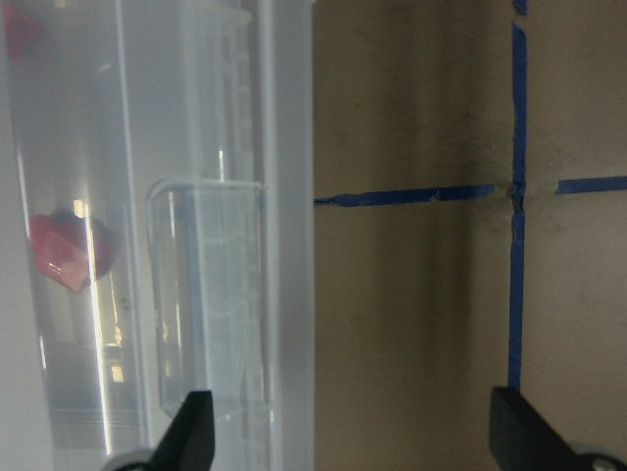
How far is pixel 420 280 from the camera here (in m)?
0.346

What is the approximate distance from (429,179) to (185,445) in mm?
262

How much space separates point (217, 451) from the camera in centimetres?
33.1

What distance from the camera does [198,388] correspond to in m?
0.329

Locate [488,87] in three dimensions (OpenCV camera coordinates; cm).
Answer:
(12.0, -10.2, 32.0)

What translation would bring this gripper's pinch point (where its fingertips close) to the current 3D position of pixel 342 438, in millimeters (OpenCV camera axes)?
(8, 107, 209)

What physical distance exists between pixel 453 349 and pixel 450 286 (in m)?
0.052

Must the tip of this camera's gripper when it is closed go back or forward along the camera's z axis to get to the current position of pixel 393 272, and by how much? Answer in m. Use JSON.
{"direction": "forward", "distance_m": 0.185}

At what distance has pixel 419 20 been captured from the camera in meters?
0.312

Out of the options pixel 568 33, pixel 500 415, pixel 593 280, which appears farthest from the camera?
pixel 593 280

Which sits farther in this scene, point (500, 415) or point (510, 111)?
point (510, 111)

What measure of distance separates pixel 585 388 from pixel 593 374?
13 mm

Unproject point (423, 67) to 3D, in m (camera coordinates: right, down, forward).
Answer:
(0.073, -0.116, 0.318)

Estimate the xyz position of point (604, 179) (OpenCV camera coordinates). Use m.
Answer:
(0.210, -0.039, 0.332)

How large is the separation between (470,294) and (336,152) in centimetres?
14.9

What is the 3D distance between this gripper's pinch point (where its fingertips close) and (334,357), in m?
0.201

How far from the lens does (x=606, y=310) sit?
35.1 centimetres

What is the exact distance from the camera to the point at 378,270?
34.4 centimetres

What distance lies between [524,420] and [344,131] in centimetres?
24.0

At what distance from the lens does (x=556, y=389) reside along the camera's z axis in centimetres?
36.2

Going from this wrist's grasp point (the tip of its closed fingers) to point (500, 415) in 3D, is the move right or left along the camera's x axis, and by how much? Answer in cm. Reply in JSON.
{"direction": "right", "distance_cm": 4.4}

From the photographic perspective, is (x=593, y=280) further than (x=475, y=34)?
Yes

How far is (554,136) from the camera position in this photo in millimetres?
327

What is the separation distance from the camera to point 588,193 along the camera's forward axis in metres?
0.334

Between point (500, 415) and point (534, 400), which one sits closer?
point (500, 415)

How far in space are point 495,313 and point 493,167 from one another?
0.112 metres

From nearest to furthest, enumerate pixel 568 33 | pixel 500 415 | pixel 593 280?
pixel 500 415, pixel 568 33, pixel 593 280
